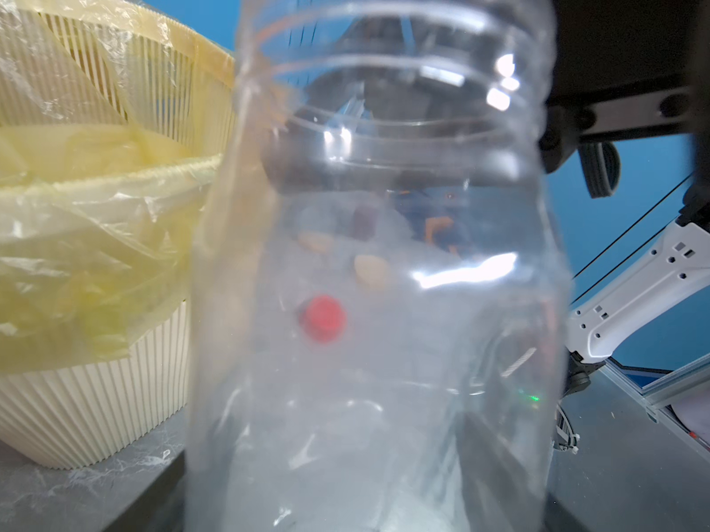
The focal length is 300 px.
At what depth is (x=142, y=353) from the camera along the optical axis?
0.201 metres

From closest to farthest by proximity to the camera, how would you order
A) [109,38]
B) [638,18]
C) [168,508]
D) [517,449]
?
[168,508]
[638,18]
[109,38]
[517,449]

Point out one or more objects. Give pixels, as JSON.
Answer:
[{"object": "clear jar", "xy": [371, 276]}]

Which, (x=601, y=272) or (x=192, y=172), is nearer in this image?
(x=192, y=172)

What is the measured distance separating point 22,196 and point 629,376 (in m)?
0.984

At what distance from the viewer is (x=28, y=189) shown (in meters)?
0.087

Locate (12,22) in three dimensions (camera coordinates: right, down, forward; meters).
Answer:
(-0.254, -0.170, 0.209)

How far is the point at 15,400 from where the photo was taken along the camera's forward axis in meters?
0.160

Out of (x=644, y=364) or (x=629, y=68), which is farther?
(x=644, y=364)

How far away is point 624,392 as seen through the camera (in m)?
0.655

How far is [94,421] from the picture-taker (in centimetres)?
21.8

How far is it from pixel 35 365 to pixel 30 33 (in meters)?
0.253

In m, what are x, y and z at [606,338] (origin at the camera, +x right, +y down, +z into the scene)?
(0.333, 0.089, 0.406)

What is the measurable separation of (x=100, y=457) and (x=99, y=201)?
293 mm

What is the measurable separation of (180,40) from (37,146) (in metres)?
0.155

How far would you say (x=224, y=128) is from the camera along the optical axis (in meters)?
0.272

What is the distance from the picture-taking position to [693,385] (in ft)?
2.050

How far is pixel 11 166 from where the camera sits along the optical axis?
248mm
